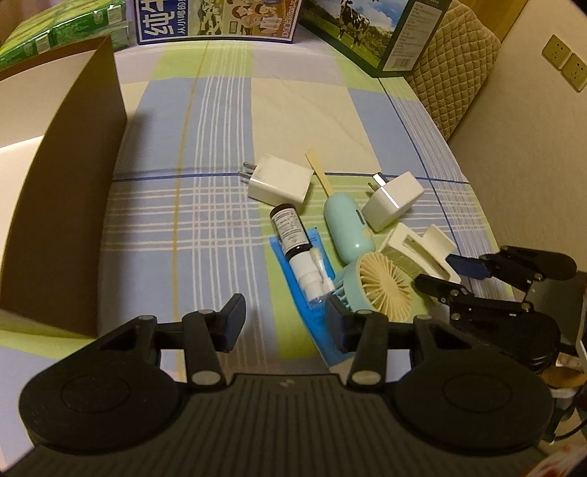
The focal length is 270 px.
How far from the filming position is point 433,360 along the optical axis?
61 mm

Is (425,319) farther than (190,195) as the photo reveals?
No

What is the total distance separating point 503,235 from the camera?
67.4cm

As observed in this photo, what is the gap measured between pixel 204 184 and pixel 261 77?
201 mm

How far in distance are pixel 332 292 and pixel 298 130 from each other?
198 millimetres

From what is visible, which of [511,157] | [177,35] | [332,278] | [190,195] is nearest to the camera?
[332,278]

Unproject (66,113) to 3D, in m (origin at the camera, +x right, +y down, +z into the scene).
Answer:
(-0.147, -0.079, 0.125)

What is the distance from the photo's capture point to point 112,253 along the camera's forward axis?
201mm

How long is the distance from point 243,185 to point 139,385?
22.3 centimetres

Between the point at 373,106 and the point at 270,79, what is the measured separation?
0.16m

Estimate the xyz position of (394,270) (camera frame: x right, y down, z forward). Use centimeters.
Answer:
(8.7, 3.1, 20.9)

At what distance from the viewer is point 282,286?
22.0 centimetres

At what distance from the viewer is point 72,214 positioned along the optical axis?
0.15m

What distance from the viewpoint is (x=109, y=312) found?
0.587 feet

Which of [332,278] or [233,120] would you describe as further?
[233,120]

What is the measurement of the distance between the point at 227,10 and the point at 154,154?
29.4cm

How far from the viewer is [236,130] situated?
287 mm

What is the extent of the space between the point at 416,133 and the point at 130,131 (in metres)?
0.39

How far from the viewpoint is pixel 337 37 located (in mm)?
415

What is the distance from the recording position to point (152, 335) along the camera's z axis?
0.08 metres

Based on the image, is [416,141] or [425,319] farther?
[416,141]

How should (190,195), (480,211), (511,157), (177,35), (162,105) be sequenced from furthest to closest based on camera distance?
(511,157), (177,35), (480,211), (162,105), (190,195)

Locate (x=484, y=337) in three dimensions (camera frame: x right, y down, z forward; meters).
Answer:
(0.135, 0.072, 0.140)
